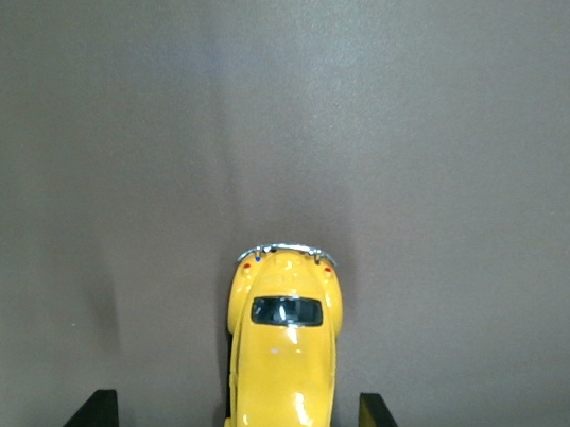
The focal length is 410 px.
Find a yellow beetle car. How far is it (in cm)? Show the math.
Pixel: (283, 320)
Edge pixels: (229, 368), (334, 375)
Apparent span = sqrt((334 - 229)**2 + (375 - 368)**2) = 105 px
True span ~ 4.0 cm
Distance = focal length * true span / apparent span = 410 * 4.0 / 105 = 15.6 cm
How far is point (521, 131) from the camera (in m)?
0.175
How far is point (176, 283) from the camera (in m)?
0.178
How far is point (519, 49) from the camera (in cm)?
17.2
